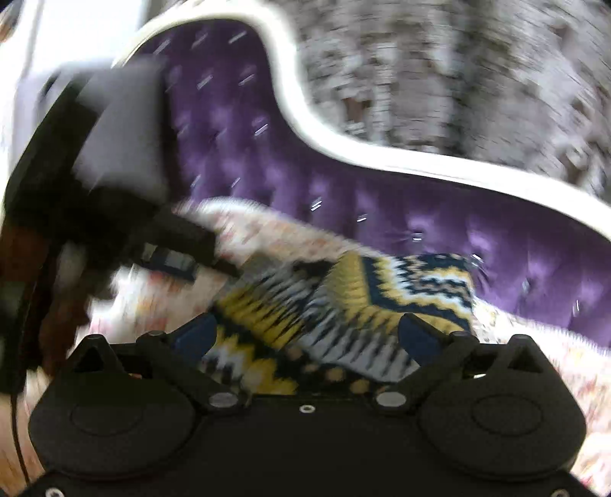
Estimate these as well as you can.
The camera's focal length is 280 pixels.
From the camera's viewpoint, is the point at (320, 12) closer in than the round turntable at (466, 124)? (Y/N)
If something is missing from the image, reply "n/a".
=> n/a
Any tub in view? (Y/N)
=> N
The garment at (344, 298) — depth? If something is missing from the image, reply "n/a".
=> 24.2 cm
